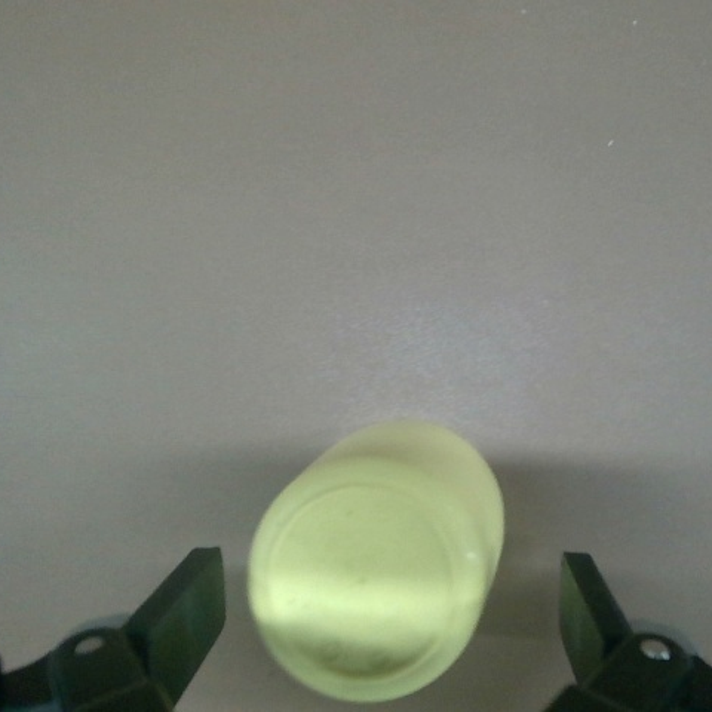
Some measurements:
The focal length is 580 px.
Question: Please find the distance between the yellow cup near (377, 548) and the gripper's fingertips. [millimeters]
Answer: around 40 mm

